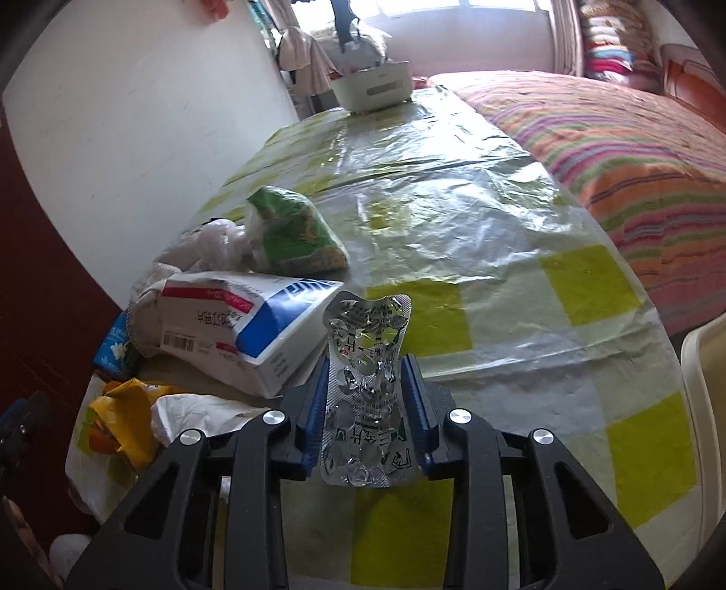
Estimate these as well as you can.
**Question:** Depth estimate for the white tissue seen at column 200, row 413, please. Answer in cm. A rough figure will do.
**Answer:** about 10 cm

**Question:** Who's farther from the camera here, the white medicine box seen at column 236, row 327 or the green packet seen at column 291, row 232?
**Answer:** the green packet

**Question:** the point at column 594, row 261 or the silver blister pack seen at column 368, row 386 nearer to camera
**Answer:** the silver blister pack seen at column 368, row 386

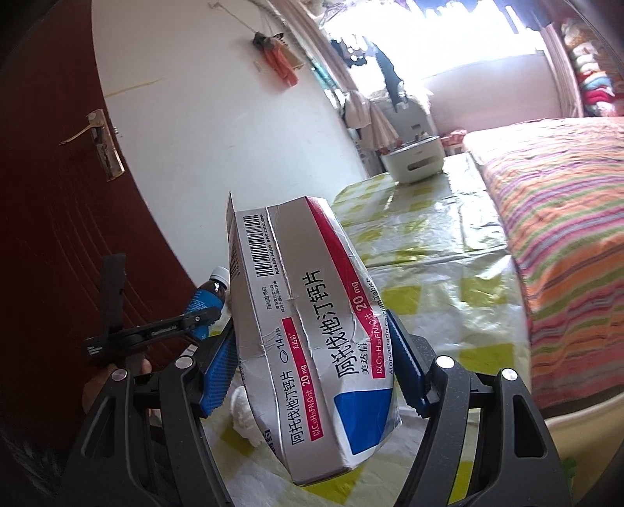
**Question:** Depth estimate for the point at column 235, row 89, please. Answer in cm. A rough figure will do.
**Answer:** about 82 cm

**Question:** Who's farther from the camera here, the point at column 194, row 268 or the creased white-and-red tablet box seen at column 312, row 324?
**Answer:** the point at column 194, row 268

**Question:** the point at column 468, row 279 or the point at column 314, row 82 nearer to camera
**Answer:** the point at column 468, row 279

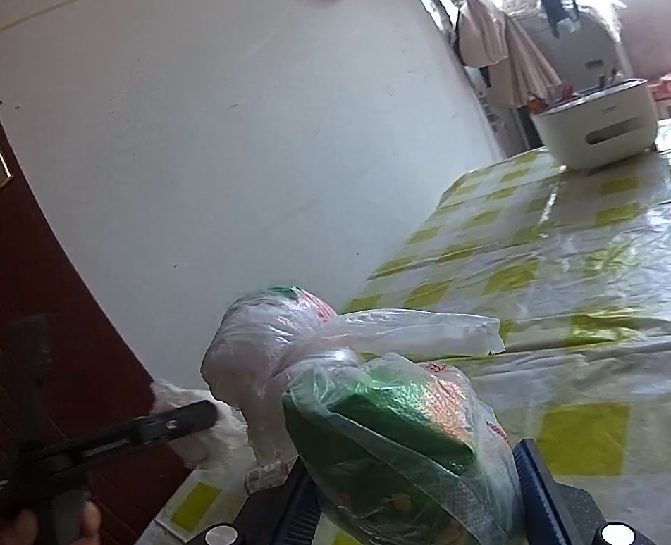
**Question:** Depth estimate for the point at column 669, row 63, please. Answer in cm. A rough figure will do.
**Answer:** about 163 cm

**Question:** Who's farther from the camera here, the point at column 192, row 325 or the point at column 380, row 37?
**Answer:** the point at column 380, row 37

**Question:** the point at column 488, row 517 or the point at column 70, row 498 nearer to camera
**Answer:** the point at column 488, row 517

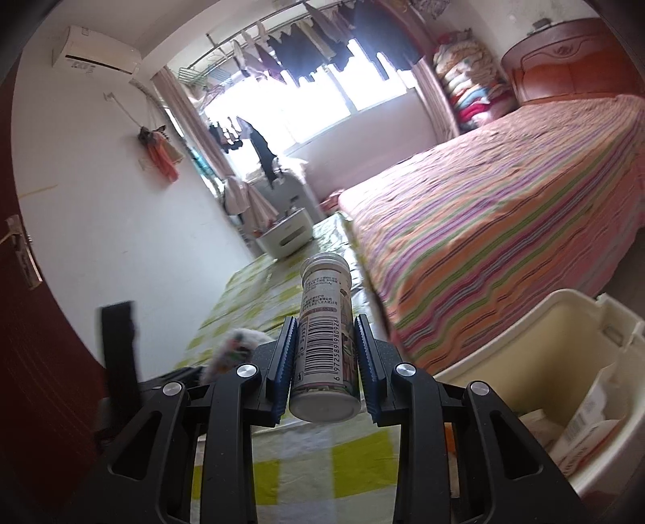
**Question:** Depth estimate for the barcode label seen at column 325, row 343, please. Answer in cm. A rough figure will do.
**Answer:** about 10 cm

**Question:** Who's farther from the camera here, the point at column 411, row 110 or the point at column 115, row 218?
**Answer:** the point at column 411, row 110

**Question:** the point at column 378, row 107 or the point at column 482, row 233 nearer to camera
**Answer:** the point at column 482, row 233

